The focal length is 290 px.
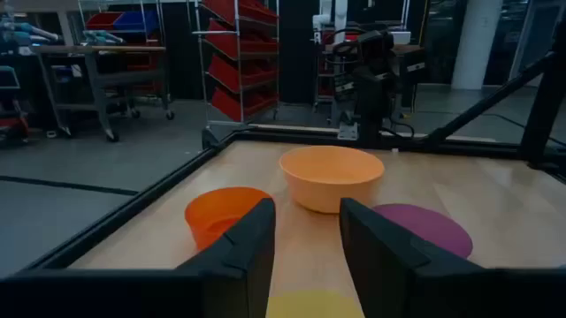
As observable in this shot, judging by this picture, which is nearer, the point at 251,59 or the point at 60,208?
the point at 60,208

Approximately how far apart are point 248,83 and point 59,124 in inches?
87.23

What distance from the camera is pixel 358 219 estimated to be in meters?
0.087

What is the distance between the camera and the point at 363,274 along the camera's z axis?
8.5cm

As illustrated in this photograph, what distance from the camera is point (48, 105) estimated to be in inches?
128.31

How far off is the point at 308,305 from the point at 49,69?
4.058 metres

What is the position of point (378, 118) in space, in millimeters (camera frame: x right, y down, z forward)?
(233, -107, 713)

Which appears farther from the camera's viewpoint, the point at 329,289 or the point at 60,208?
the point at 60,208

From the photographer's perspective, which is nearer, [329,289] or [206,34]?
[329,289]

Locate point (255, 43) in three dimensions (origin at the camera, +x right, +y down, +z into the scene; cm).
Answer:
(-36.2, -141.1, 341.5)

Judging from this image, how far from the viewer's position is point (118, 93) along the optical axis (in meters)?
3.791

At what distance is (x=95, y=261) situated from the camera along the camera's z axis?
352 mm

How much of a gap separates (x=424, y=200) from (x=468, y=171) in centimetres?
19.1

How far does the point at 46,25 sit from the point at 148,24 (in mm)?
1168

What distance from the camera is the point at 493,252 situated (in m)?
0.364

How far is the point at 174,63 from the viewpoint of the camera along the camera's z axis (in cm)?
451.1

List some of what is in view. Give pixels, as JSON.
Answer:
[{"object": "orange bowl", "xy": [332, 177]}]

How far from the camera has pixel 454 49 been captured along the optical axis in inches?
180.28
